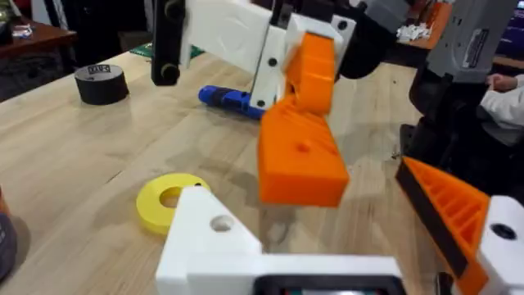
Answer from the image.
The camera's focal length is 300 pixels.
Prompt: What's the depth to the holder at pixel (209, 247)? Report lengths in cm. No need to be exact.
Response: Maybe 12 centimetres.

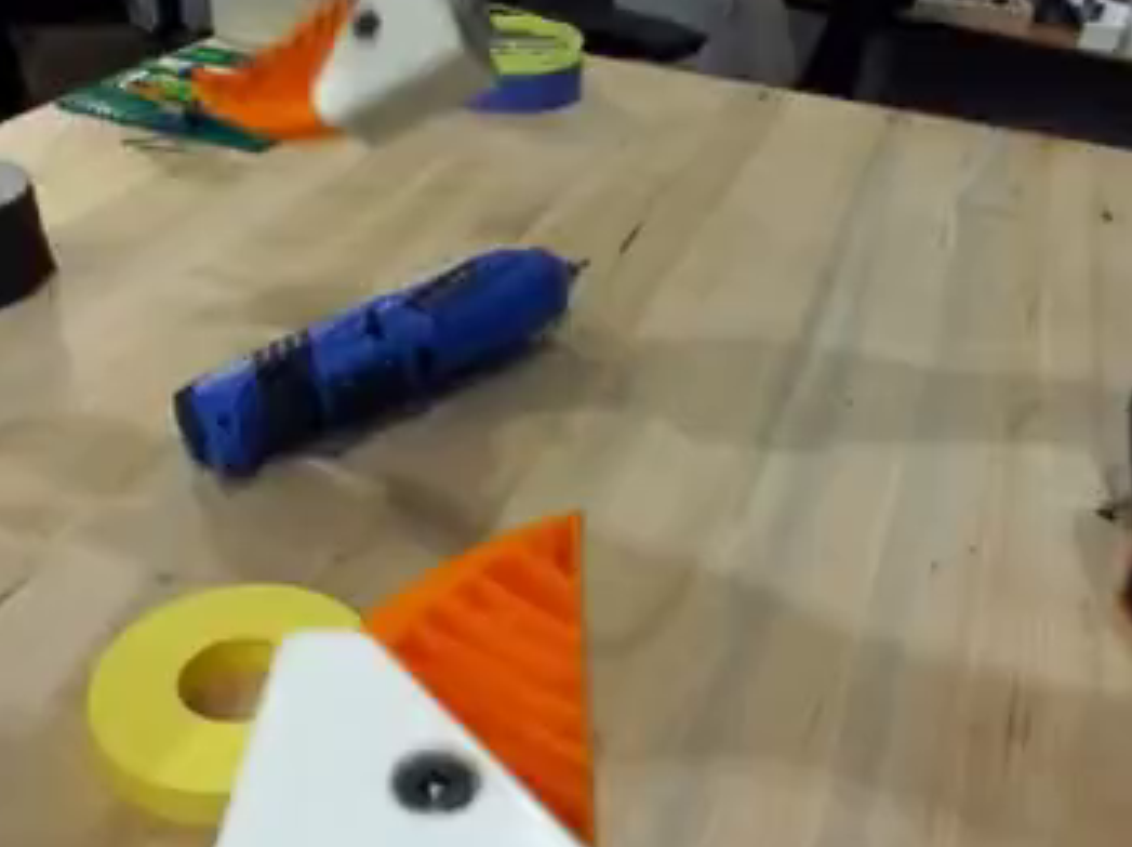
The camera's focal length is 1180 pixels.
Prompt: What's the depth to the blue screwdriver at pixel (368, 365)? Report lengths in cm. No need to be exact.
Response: Maybe 50 centimetres.

